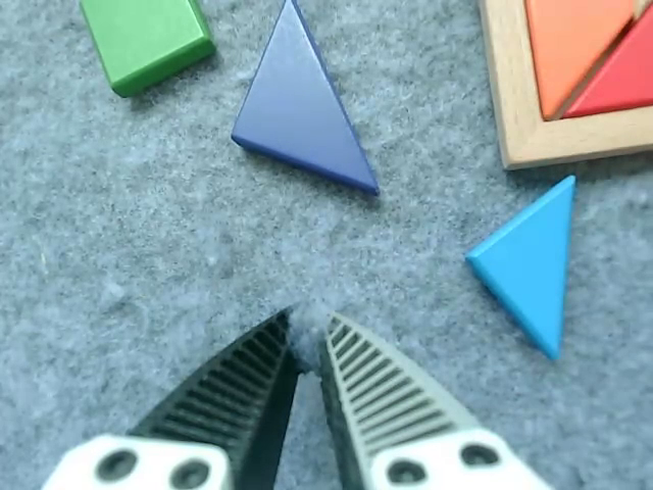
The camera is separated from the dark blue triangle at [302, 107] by 131mm.
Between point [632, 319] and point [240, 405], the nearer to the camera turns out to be point [240, 405].
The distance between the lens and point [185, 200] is 144mm.
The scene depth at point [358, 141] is 129mm.
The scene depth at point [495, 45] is 124mm.
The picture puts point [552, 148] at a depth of 119mm.
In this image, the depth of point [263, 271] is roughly 138mm.
